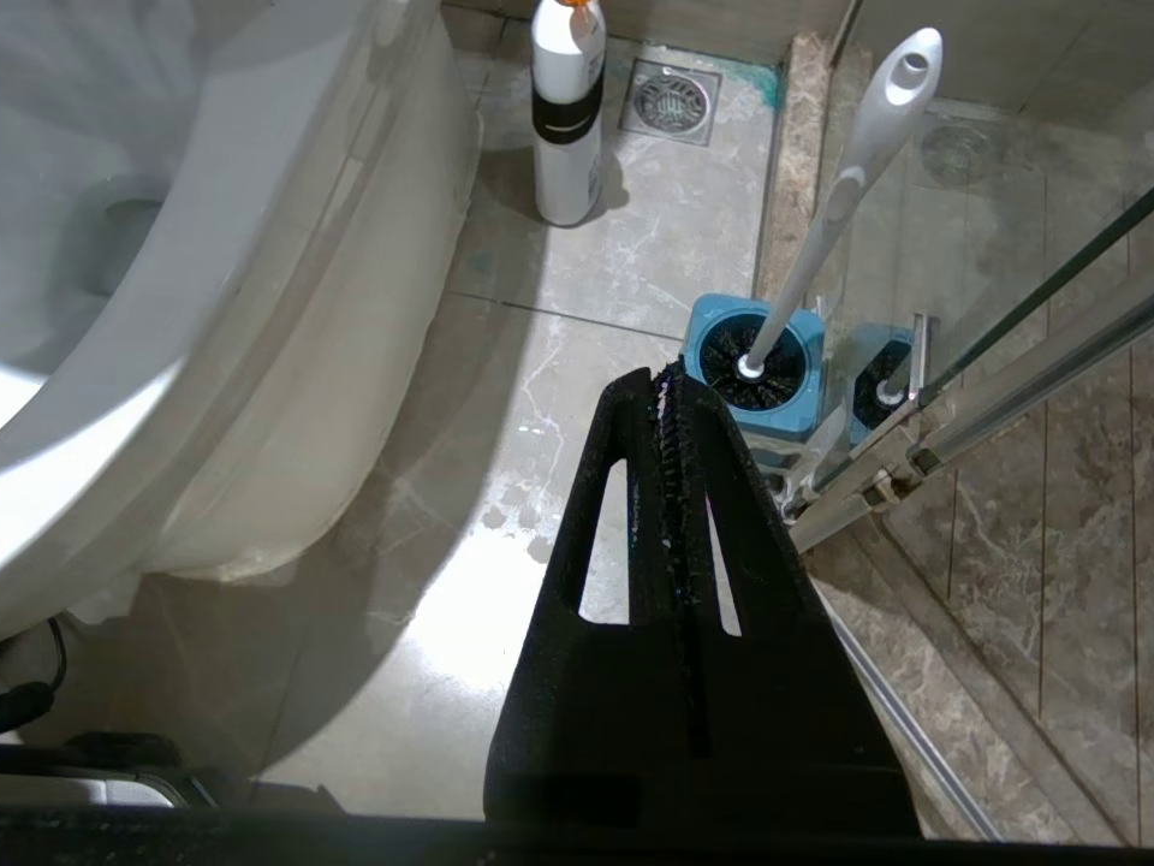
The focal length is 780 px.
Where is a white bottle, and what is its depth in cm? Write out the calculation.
Pixel: (567, 113)
Edge pixels: (531, 114), (600, 114)
Size in the image = 600 - 531 = 69 px
Real size: about 5.9 cm
Depth = focal length * real size / size in the image = 780 * 5.9 / 69 = 66.7 cm
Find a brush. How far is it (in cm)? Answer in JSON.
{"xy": [843, 181], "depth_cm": 38.0}
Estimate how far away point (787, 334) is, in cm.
57.7
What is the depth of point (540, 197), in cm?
77.1
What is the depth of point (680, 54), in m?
0.88
